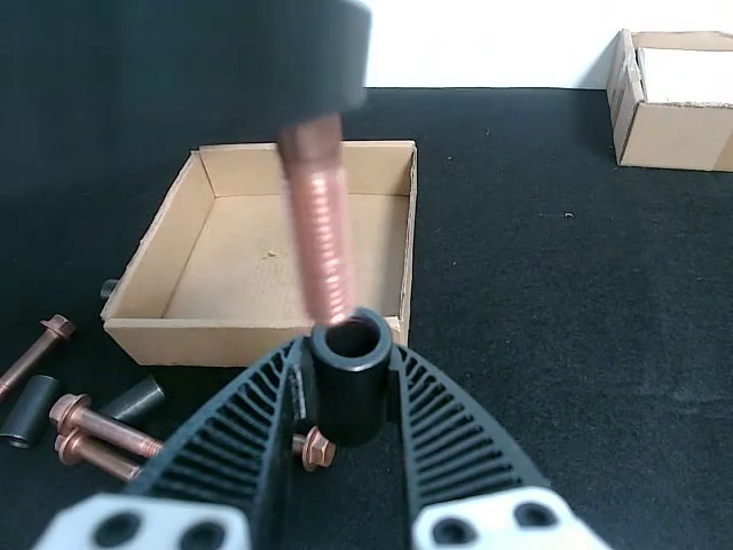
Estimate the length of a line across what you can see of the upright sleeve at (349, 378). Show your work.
Real size ≈ 1.8 cm
Edges: (315, 383), (389, 373)
Apparent size = sqrt((389 - 315)^2 + (383 - 373)^2) = 75 px
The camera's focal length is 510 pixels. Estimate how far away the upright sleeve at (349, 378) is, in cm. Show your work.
Distance = focal length * real size / apparent size = 510 * 1.8 / 75 = 12.2 cm
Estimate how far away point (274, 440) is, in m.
0.10
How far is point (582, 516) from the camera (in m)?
0.21
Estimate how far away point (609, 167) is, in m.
0.38
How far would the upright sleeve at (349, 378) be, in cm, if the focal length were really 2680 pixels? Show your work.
Distance = focal length * real size / apparent size = 2680 * 1.8 / 75 = 64.3 cm
